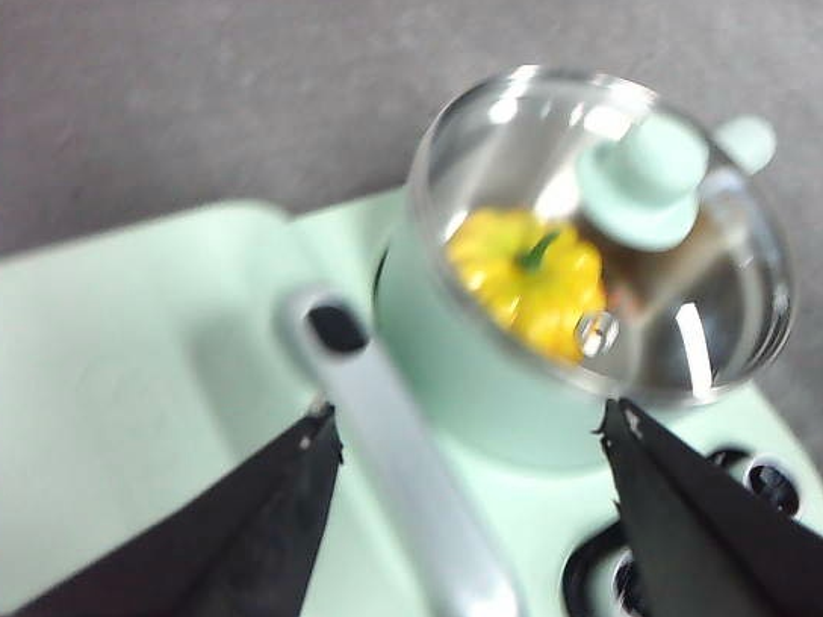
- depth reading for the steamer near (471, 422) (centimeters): 27.6
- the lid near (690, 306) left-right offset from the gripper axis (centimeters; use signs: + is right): +9.9
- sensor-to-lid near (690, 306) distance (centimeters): 31.7
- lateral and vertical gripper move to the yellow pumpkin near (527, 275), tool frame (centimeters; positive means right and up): [+2.2, -3.7]
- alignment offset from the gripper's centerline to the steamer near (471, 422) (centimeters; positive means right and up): [-0.2, -8.7]
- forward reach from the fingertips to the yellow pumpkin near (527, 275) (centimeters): 16.5
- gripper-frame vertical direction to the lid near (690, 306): down
